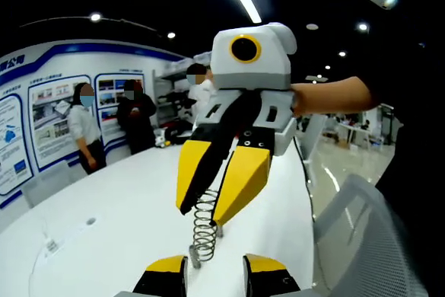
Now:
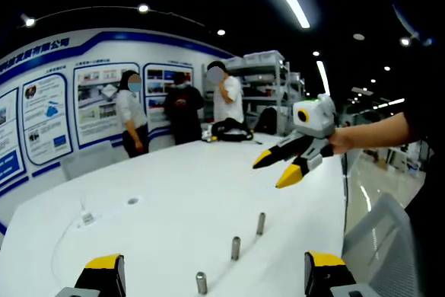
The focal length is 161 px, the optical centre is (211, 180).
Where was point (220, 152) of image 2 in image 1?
[174, 156]
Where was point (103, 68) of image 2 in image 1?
[55, 84]
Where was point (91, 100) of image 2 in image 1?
[46, 119]
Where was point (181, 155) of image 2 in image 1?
[135, 165]
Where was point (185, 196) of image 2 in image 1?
[141, 208]
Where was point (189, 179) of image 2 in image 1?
[144, 189]
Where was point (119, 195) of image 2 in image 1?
[77, 216]
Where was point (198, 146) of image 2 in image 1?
[152, 153]
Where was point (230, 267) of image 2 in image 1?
[194, 277]
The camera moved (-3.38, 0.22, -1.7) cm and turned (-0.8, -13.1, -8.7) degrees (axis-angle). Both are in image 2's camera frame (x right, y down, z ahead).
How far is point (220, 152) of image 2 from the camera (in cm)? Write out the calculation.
In image 1: (174, 156)
Lens distortion: small
Without the rotation = (174, 156) rotated by (0.8, 13.1, 8.7) degrees = (215, 152)
Parallax in x = 215 - 220 = -5 px, too small to triangulate
Depth by eye: about 101.7 cm
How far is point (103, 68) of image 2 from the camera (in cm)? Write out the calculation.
In image 1: (55, 84)
Lens distortion: too large to triangulate
Depth by eye: about 132.8 cm
